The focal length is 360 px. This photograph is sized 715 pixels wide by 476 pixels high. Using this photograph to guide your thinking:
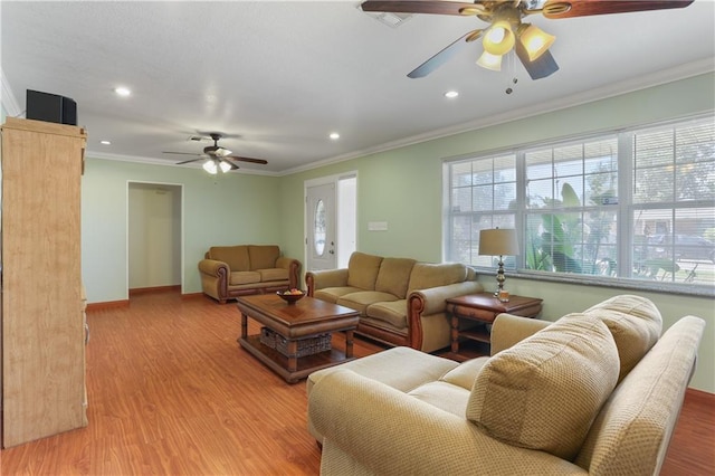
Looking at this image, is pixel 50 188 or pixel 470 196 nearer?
pixel 50 188

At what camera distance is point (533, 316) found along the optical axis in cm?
336

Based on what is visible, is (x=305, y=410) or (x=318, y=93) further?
(x=318, y=93)

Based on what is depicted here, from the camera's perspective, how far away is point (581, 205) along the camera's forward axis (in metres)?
3.29

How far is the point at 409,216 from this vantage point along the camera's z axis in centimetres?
475

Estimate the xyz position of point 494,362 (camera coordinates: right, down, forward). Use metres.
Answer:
(0.38, 0.34, 1.00)

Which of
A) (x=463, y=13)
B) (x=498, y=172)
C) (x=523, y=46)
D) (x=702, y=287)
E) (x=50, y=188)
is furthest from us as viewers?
(x=498, y=172)

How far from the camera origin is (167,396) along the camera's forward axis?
2.72 metres

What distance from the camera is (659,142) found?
2.88 meters

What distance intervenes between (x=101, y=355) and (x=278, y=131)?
3026 millimetres

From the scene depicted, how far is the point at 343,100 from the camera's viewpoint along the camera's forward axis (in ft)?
11.0

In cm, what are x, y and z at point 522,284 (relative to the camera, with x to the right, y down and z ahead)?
(166, 47, 364)

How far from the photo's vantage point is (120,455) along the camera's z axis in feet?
6.58

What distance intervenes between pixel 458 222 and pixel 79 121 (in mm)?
4359

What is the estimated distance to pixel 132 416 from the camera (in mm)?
2418

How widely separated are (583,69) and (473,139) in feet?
4.66

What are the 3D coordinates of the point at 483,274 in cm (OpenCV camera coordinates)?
(139, 40, 401)

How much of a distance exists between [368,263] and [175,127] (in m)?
2.86

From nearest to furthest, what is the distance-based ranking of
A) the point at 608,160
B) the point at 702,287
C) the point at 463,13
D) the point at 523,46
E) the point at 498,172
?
the point at 463,13, the point at 523,46, the point at 702,287, the point at 608,160, the point at 498,172

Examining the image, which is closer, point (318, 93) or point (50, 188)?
point (50, 188)

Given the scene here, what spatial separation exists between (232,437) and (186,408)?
0.57 m

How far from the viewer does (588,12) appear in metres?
1.53

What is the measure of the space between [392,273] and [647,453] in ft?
12.3
